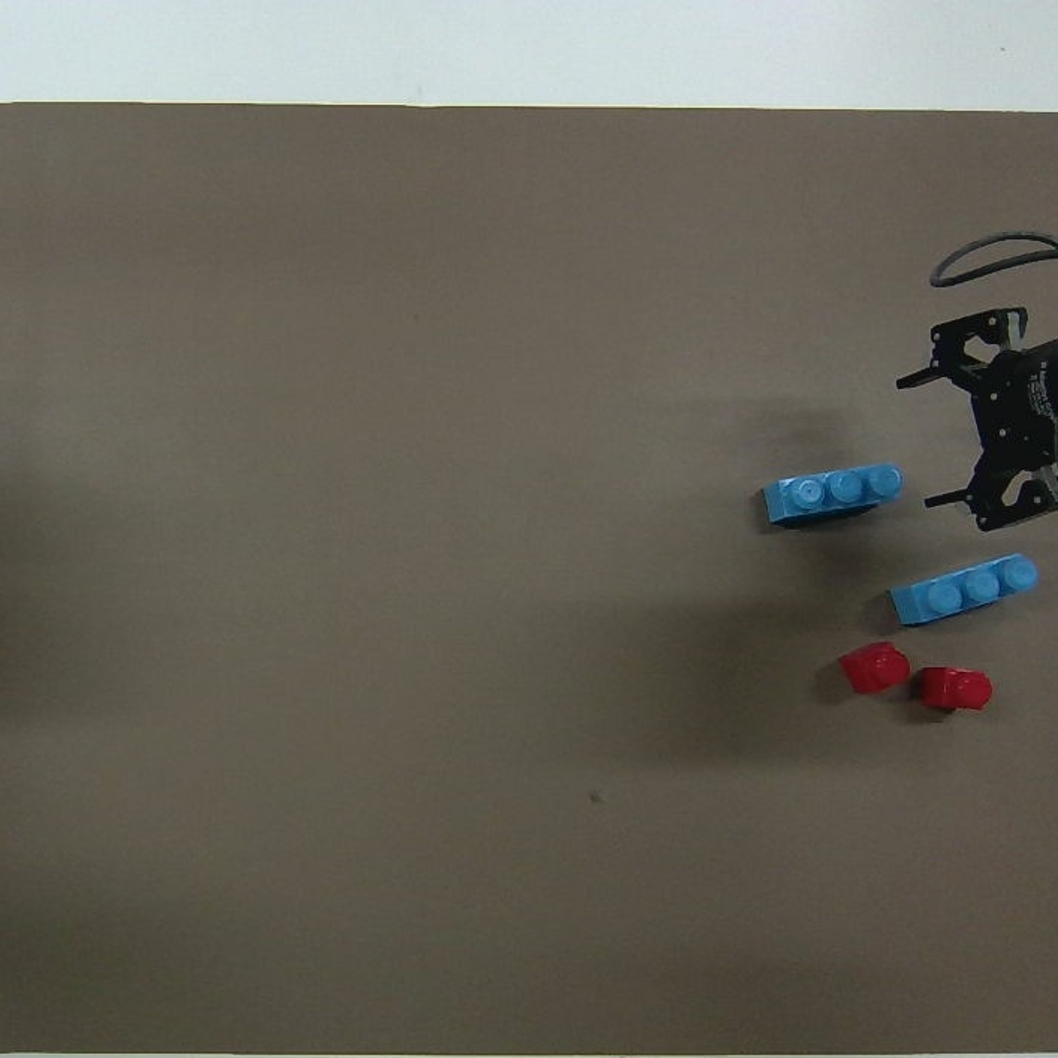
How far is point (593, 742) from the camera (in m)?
0.842
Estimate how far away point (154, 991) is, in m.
0.817
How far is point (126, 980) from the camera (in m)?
0.815
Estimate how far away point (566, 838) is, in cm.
83.1
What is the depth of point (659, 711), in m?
0.846
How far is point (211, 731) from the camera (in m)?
0.841
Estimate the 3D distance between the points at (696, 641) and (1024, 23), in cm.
63.5
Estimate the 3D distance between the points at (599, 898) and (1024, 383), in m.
0.485
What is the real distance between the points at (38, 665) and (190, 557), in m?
0.153
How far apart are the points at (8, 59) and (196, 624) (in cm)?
53.3
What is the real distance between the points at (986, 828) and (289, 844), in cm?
56.6
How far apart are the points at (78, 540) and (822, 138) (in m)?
0.728
